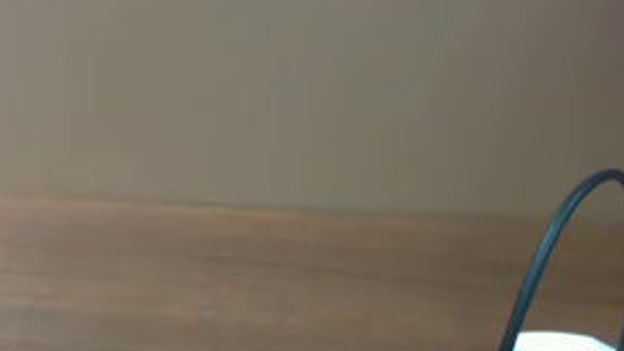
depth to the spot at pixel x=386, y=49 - 0.600 metres
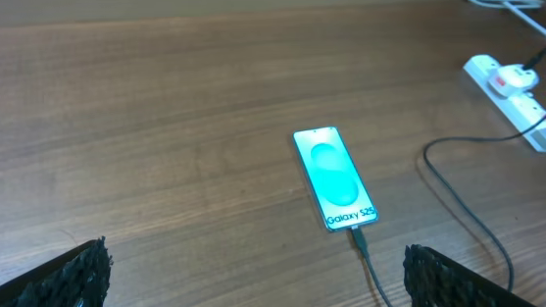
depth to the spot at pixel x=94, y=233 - 0.337 metres
